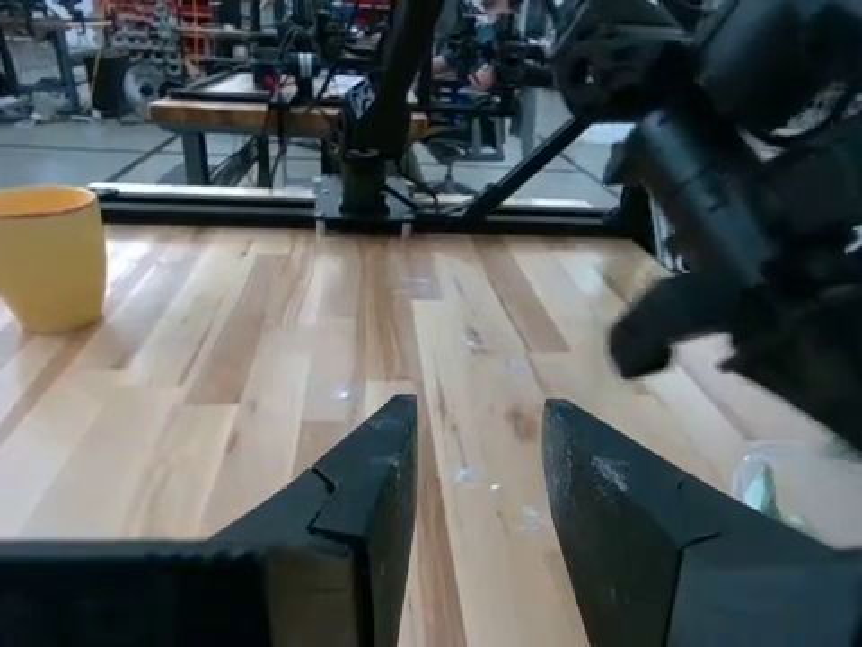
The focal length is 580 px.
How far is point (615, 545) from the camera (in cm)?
7.5
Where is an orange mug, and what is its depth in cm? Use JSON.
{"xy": [38, 225], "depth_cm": 42.3}
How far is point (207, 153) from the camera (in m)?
1.826
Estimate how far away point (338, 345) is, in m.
0.485
